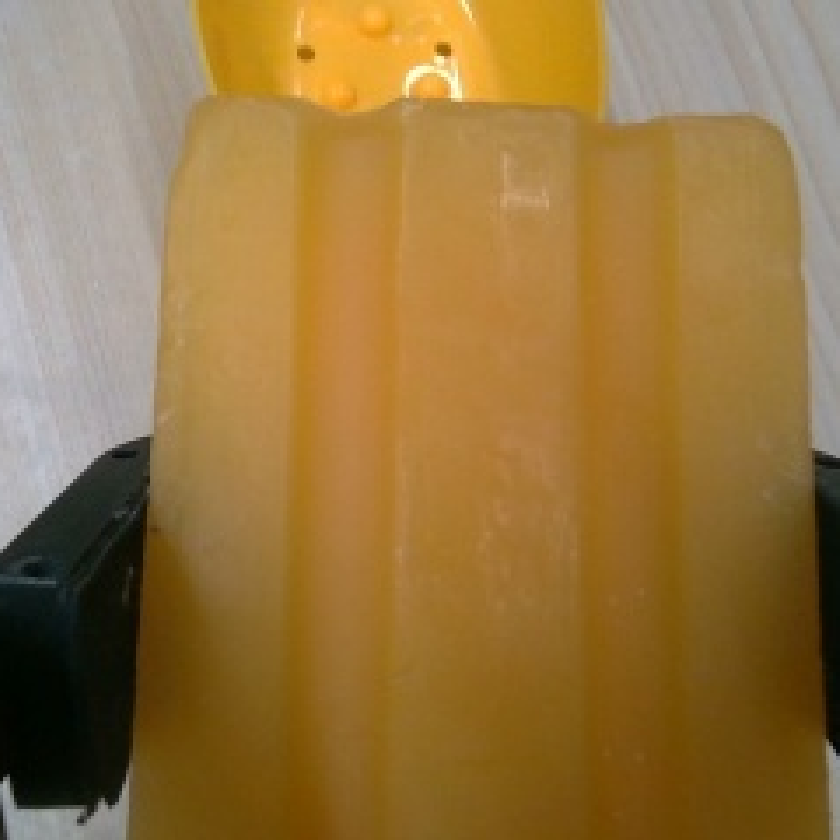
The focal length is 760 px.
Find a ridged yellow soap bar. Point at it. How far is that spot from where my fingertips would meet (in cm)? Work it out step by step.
Where the fingertips would meet: pixel (447, 463), depth ≈ 11.2 cm
Ridged yellow soap bar: pixel (470, 474), depth ≈ 7.2 cm
Forward = object depth - fingertip depth = 7.2 - 11.2 = -4.0 cm
Right of the fingertips ≈ -0.1 cm
Down from the fingertips ≈ -0.1 cm
Straight-line distance = √(forward² + right² + down²) = √((-4.0)² + (-0.1)² + (-0.1)²) = 4.0 cm
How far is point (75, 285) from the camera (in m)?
0.185
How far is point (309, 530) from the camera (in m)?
0.074
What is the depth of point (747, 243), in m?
0.077
